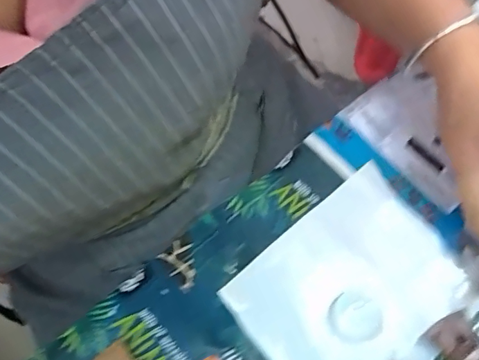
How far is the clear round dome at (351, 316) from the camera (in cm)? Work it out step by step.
Opposite edges: (327, 316), (383, 316)
Physical size: about 3.6 cm
Size in the image = 383 - 327 = 56 px
Focal length: about 460 px
Depth = focal length * physical size / size in the image = 460 * 3.6 / 56 = 29.6 cm
